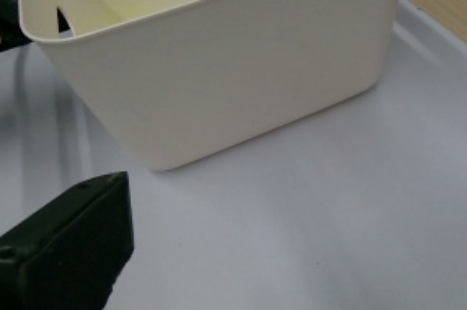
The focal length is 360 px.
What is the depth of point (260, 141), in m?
0.321
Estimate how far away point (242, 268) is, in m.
0.255
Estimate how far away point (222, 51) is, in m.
0.225
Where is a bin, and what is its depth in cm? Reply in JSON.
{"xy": [213, 48], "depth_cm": 22.0}
